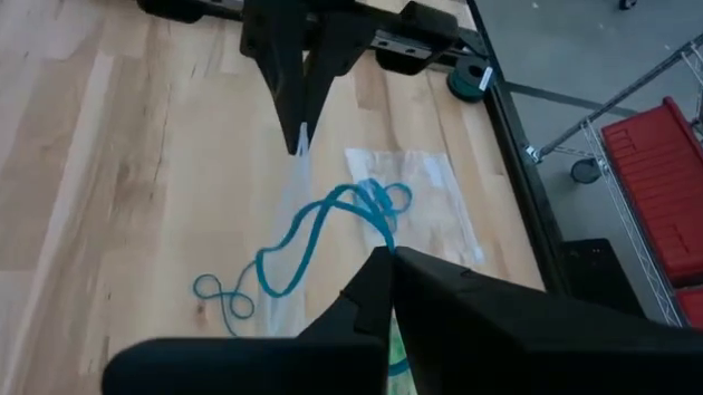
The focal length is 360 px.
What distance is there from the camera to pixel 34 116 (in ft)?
1.13

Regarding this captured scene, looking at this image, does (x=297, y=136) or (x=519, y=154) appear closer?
(x=297, y=136)

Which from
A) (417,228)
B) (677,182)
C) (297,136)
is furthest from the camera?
(677,182)

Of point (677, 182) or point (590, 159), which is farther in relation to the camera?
point (590, 159)

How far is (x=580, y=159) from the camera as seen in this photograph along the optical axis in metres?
1.67

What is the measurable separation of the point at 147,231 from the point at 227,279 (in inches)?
3.34

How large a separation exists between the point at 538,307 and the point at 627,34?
359.7 centimetres

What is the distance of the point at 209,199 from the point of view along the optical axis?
36.5 cm

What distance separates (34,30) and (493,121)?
594 millimetres

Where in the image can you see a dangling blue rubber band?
[315,233]

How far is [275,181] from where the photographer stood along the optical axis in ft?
1.31

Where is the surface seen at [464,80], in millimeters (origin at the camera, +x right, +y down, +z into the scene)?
(173, -178, 550)

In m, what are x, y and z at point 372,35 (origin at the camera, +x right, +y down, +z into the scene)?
(0.012, -0.093, 0.206)

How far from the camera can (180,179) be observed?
1.198ft

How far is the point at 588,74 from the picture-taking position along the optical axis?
7.373 feet

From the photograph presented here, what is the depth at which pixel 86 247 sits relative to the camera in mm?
311

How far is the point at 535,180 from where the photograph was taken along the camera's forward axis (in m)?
0.53

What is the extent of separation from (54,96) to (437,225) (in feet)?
1.43
